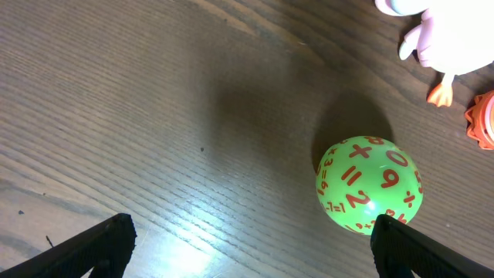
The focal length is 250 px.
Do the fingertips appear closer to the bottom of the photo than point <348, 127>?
Yep.
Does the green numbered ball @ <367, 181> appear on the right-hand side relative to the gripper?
yep
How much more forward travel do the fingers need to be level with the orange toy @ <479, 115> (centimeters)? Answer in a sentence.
The approach depth from the fingertips to the orange toy @ <479, 115> is about 11 cm.
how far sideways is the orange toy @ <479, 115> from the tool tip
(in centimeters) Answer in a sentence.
The horizontal offset in the image from the tool tip to the orange toy @ <479, 115> is 18 cm right.
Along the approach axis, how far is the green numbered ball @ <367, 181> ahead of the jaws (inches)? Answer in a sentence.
Projected onto the approach axis, the distance from the fingertips to the green numbered ball @ <367, 181> comes to 2 in.
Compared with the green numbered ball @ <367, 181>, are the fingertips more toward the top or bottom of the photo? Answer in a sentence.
The fingertips are closer to the bottom edge than the green numbered ball @ <367, 181>.
